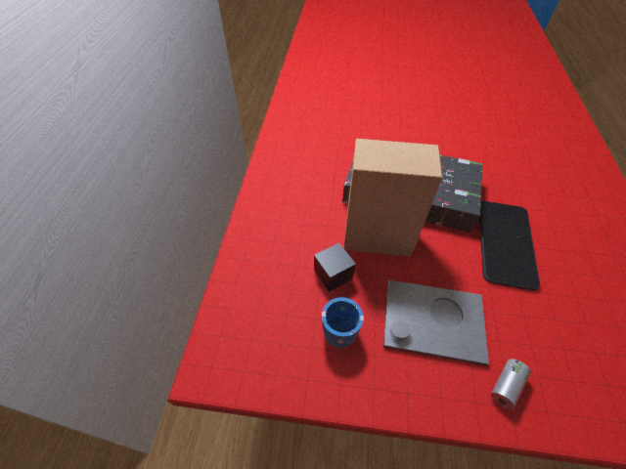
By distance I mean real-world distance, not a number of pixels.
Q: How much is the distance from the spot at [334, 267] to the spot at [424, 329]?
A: Around 14 cm.
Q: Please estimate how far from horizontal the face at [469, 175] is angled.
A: Around 0 degrees.
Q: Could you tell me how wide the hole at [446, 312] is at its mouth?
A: Around 4 cm.
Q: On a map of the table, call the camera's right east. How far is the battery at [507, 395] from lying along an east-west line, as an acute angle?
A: Around 50 degrees.
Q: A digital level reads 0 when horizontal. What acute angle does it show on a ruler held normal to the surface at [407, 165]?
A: Around 90 degrees.
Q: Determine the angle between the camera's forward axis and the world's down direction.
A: Around 37 degrees.
